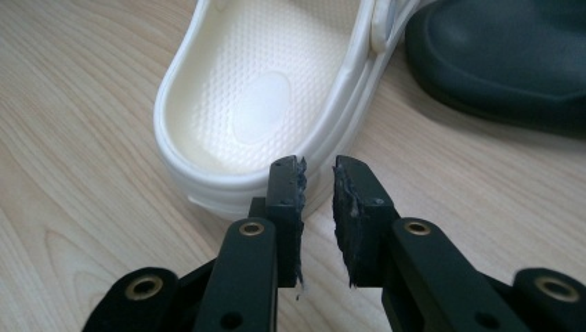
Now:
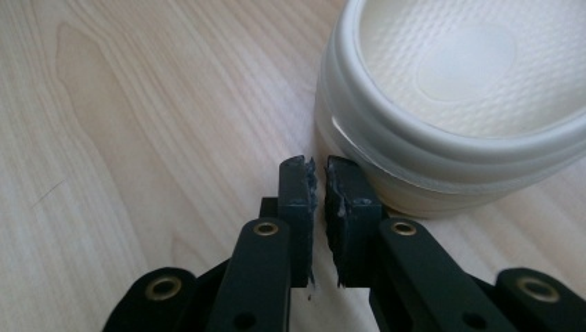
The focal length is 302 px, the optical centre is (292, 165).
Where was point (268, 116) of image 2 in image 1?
[111, 133]
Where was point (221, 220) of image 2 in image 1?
[80, 210]
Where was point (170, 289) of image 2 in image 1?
on the gripper
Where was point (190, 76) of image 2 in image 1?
[53, 120]
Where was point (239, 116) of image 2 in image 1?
[90, 138]
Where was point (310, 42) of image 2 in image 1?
[139, 74]
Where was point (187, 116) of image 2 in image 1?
[52, 148]
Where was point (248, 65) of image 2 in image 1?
[95, 102]
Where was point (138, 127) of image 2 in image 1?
[16, 164]
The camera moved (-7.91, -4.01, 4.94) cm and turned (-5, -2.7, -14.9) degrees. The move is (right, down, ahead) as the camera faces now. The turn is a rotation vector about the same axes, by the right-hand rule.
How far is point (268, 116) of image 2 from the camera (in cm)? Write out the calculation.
Same point in image 1: (111, 133)
Lens distortion: small
Without the rotation = (111, 133) rotated by (5, 2.7, 14.9) degrees = (144, 64)
Shift in x = 144 − 268 = -124 px
Pixels from centre = 144 − 292 = -148 px
Depth = (focal length × move right − pixels from centre × move ahead) / shift = (302 × (-7.91) − (-148) × 4.94) / (-124) = (-2388.82 − (-731.12)) / (-124) = -1657.7 / (-124) = 13.4 cm
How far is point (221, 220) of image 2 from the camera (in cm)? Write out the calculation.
Same point in image 1: (80, 210)
Lens distortion: small
Without the rotation = (80, 210) rotated by (5, 2.7, 14.9) degrees = (100, 130)
Shift in x = 100 − 221 = -121 px
Pixels from centre = 100 − 292 = -192 px
Depth = (focal length × move right − pixels from centre × move ahead) / shift = (302 × (-7.91) − (-192) × 4.94) / (-121) = (-2388.82 − (-948.48)) / (-121) = -1440.34 / (-121) = 11.9 cm
